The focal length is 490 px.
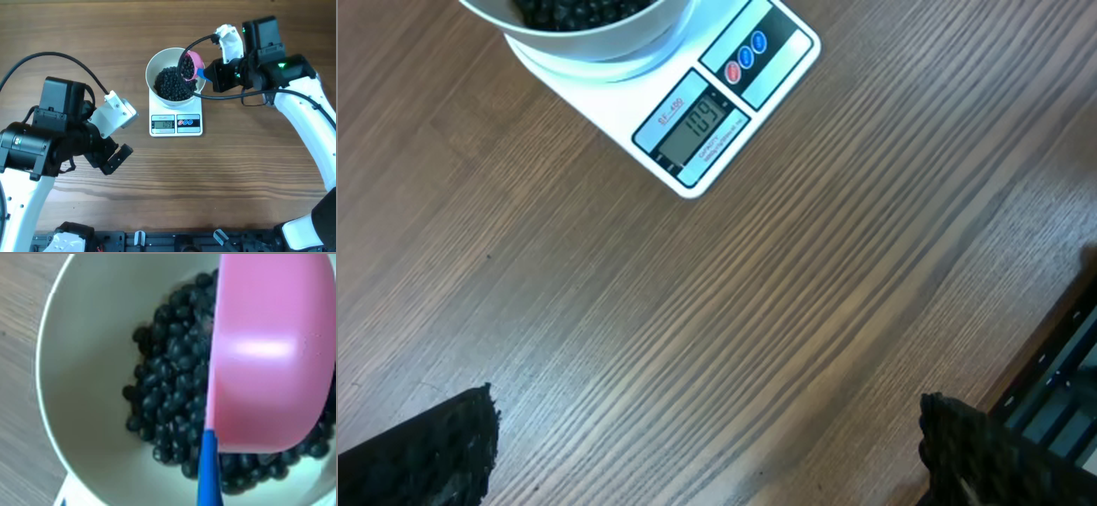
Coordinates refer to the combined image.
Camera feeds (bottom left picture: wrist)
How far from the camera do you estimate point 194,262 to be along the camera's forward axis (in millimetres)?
272

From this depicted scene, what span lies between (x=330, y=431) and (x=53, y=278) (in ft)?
0.808

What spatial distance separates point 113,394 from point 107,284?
0.059 m

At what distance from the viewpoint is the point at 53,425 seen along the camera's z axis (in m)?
0.229

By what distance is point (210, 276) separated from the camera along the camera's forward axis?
10.45 inches

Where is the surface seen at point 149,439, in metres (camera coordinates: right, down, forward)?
(-0.009, 0.032, 0.265)

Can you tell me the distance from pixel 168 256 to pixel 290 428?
0.162 m

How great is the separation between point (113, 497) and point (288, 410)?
0.363 feet

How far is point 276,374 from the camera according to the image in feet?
0.406

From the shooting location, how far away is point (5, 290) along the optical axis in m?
0.398

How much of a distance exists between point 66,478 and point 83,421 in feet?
0.286

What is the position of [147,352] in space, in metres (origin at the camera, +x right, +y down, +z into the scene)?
(-0.010, -0.016, 0.275)

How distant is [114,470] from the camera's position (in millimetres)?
236

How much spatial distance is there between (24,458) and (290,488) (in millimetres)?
209

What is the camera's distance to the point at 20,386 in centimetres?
37.3

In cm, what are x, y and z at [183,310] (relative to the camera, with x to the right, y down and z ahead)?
(0.9, -3.8, 26.3)

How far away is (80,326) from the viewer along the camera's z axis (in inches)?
10.08

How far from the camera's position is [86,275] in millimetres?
250
